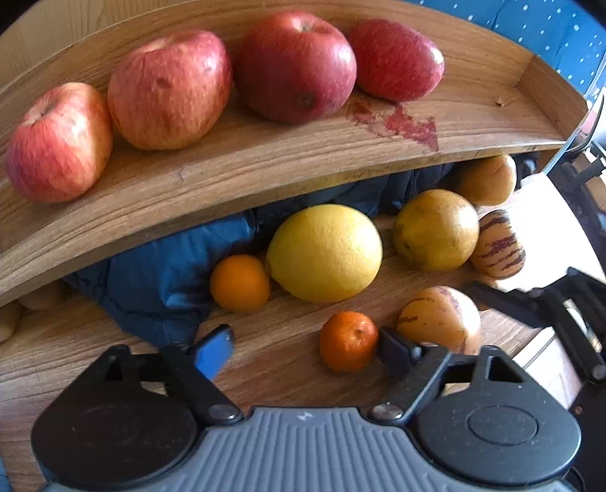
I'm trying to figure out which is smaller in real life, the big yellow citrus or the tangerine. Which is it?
tangerine
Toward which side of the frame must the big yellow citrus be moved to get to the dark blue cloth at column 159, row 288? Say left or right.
left
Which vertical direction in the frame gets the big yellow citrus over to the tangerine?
down
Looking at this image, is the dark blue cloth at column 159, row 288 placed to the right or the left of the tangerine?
left
